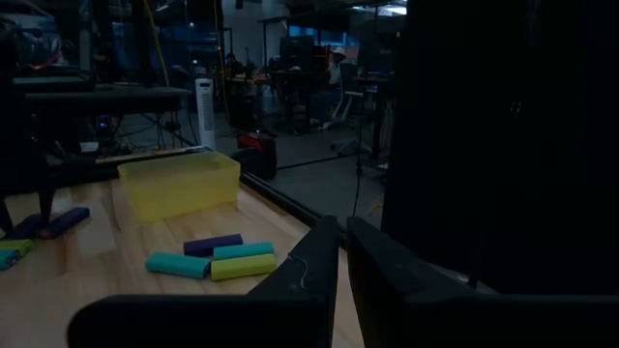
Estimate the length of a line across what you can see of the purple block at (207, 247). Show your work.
Physical size ≈ 7.4 cm
Edges: (183, 251), (242, 242)
Size in pixels = √((242 - 183)² + (251 - 242)²) = 60 px
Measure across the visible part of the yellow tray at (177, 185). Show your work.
Physical size ≈ 17.2 cm
Edges: (128, 194), (238, 177)
Size in pixels = √((238 - 128)² + (194 - 177)²) = 111 px
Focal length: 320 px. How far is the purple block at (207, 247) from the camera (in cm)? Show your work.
Distance = focal length × physical size / size in pixels = 320 × 7.4 / 60 = 39.5 cm
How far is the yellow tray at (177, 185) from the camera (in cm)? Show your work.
Distance = focal length × physical size / size in pixels = 320 × 17.2 / 111 = 49.6 cm
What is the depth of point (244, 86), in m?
4.505
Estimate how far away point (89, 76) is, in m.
0.945
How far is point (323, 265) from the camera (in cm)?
7.0
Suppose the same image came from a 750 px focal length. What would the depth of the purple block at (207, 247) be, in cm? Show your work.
Distance = focal length × physical size / size in pixels = 750 × 7.4 / 60 = 92.5 cm
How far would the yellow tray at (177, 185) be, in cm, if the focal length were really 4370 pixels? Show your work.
Distance = focal length × physical size / size in pixels = 4370 × 17.2 / 111 = 677.2 cm
